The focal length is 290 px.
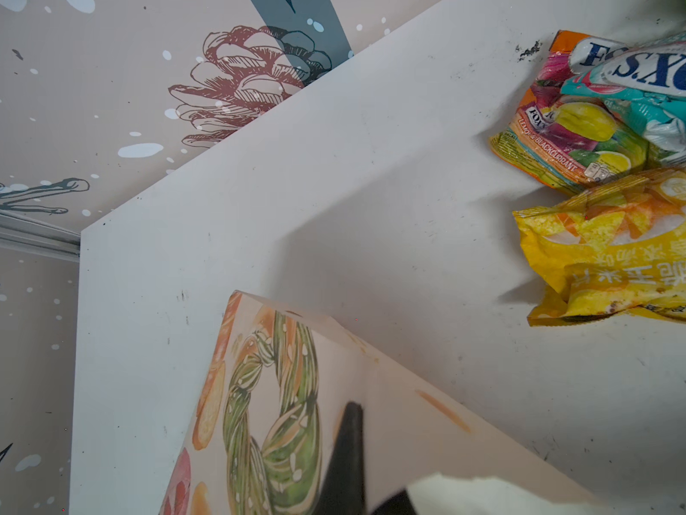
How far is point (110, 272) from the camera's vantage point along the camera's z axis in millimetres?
520

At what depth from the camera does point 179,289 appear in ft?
1.468

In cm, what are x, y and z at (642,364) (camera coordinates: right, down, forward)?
(24.6, 8.2, 22.5)

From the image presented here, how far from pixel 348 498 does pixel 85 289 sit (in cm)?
65.6

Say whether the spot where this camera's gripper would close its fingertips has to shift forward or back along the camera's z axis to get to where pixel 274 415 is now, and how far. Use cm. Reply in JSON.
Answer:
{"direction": "forward", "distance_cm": 3.7}

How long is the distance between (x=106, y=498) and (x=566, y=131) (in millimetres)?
677

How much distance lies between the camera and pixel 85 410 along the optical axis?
1.533 ft

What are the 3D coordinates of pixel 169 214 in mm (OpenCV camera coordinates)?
(-284, -67, 495)

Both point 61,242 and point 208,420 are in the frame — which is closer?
point 208,420

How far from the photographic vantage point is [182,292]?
0.444 m

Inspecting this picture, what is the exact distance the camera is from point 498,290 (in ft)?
0.912

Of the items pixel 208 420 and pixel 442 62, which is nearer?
pixel 208 420

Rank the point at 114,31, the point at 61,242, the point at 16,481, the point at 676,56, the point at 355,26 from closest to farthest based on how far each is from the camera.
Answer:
the point at 676,56
the point at 114,31
the point at 355,26
the point at 16,481
the point at 61,242

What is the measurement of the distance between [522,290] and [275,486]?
0.257 meters

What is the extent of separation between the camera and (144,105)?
16.91 inches

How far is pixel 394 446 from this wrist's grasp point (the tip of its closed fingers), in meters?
0.024

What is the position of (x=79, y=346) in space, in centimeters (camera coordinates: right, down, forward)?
(-43.3, 13.7, 50.7)

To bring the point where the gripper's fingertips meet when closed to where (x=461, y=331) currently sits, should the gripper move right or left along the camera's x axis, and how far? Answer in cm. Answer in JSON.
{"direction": "right", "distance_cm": 11.4}

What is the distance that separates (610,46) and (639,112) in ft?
0.326

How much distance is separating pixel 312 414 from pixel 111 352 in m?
0.504

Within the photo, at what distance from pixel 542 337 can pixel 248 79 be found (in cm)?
48.2

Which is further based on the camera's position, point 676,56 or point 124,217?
point 124,217

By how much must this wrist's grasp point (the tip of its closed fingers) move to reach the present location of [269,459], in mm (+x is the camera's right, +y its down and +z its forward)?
(-35, 30, 30)

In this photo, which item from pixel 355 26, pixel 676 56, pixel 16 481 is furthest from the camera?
pixel 16 481

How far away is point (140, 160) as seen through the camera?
1.655 feet

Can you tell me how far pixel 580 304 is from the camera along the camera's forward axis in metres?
0.212

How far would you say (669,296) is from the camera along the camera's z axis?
7.70 inches
